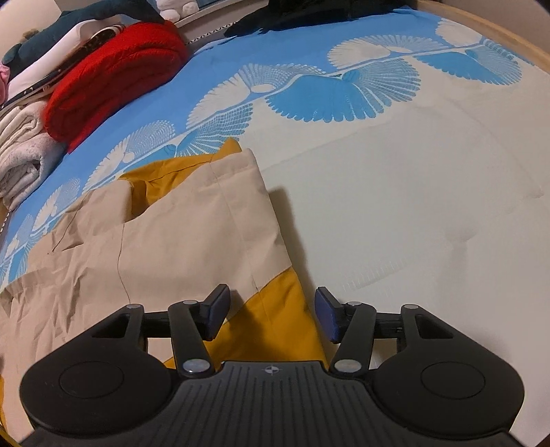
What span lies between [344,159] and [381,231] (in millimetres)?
102

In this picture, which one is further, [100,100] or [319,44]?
[100,100]

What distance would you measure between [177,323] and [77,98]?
898mm

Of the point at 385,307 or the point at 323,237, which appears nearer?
the point at 385,307

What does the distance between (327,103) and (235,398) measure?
38.5 centimetres

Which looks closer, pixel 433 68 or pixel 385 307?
pixel 385 307

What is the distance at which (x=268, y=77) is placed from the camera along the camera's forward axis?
1.496 ft

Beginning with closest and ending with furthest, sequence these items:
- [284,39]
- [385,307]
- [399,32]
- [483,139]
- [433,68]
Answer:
[385,307], [483,139], [433,68], [399,32], [284,39]

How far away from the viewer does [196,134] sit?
411 millimetres

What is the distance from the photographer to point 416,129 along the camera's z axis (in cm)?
26.9

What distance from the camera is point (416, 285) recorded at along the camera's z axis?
182 millimetres

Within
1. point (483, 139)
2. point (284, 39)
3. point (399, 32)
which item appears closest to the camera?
point (483, 139)

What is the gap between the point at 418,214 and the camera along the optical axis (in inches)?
8.45

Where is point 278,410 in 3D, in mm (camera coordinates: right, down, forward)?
(1, 36, 42)

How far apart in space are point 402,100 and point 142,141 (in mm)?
500

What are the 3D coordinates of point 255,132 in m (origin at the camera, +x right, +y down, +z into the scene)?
(-0.025, -0.140, 0.354)

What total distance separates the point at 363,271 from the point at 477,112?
300mm

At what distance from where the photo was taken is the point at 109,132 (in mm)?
641

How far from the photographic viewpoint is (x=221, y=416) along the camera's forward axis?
40 mm

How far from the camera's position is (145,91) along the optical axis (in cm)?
67.5

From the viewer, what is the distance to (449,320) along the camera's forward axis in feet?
0.509

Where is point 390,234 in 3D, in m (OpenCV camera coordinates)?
(0.105, 0.004, 0.215)

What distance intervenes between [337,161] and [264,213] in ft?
0.475
